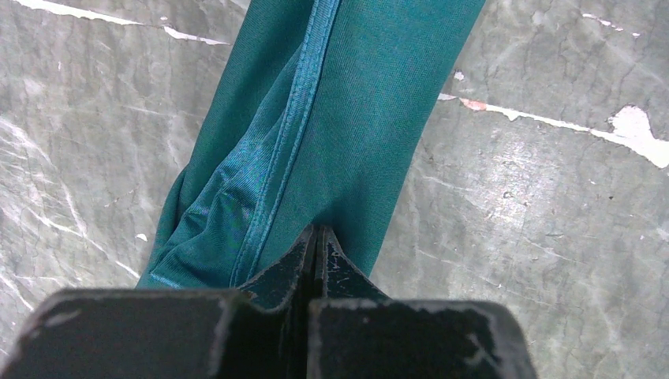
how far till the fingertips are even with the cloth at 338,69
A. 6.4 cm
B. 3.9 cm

B.

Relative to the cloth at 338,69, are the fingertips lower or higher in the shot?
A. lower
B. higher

A.

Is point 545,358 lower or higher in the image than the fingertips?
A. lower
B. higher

A.

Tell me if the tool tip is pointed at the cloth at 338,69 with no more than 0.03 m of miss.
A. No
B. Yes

A.

